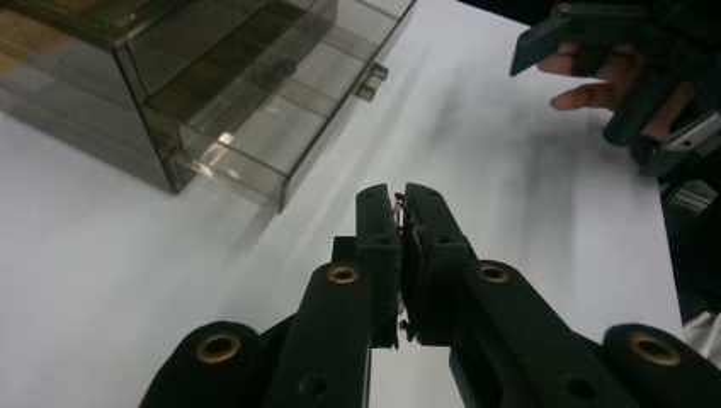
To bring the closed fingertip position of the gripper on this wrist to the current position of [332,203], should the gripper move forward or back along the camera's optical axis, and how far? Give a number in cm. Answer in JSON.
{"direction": "forward", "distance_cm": 13.6}

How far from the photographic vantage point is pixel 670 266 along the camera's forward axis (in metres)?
0.269

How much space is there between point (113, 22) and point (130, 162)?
9.2 centimetres

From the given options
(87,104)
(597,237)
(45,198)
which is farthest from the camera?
(597,237)

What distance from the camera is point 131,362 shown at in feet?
0.587

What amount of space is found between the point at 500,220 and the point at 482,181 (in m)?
0.035

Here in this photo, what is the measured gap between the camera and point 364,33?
35.9 centimetres

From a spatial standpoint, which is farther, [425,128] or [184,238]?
[425,128]

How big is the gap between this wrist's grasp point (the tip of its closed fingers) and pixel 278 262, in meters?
0.125

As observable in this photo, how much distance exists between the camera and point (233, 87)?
0.745ft

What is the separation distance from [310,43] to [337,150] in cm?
11.0

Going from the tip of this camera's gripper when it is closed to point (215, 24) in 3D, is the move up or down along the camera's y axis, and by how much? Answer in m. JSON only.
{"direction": "up", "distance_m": 0.105}

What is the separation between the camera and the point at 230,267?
213 mm

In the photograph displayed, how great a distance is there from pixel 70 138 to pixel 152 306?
0.125 metres

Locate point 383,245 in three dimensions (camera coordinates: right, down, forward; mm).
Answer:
(5, 8, 76)

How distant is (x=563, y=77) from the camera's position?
1.255 ft

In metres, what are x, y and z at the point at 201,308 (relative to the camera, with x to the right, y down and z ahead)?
(-0.086, 0.056, 0.199)

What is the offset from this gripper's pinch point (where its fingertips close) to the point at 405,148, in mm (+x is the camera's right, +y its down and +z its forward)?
(25, -51, 175)

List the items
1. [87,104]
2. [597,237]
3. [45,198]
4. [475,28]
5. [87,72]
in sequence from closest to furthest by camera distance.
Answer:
[87,72], [87,104], [45,198], [597,237], [475,28]

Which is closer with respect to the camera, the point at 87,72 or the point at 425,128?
the point at 87,72

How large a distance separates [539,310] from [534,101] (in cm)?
34.1

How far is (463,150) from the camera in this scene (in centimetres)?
29.8

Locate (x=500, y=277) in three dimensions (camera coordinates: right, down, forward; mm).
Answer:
(27, 14, 72)

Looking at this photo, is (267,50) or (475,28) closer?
(267,50)

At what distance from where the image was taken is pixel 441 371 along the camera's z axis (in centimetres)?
20.2

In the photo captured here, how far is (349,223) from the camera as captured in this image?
0.243 m

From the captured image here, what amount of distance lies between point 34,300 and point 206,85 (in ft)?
0.465
